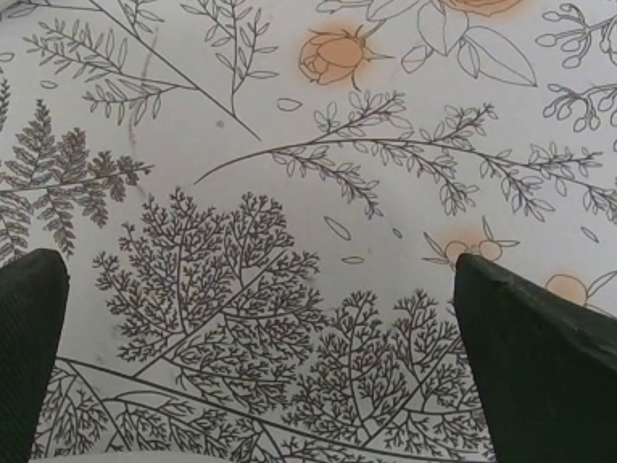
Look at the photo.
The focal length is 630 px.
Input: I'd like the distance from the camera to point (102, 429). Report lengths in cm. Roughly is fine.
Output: ~16 centimeters.
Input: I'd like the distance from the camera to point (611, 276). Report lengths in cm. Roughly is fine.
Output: ~18 centimeters.
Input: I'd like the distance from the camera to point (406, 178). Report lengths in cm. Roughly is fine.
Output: ~18 centimeters.
